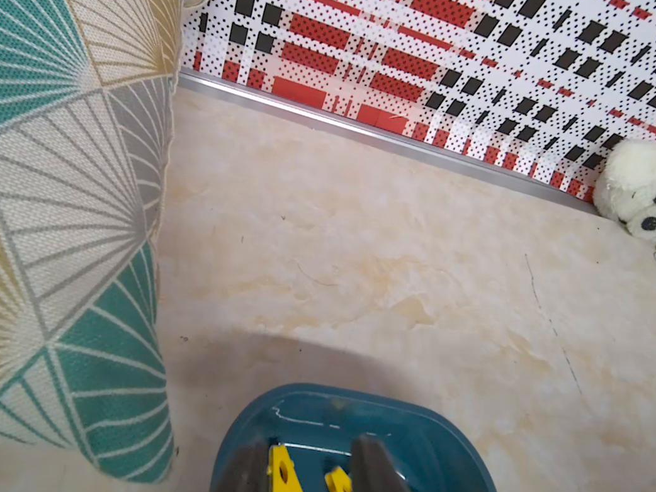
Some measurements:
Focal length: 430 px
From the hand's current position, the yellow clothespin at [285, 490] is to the left.
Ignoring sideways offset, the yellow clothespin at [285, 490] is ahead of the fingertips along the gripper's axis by 10.1 cm.
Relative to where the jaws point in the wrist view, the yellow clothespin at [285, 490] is 16.7 cm down.
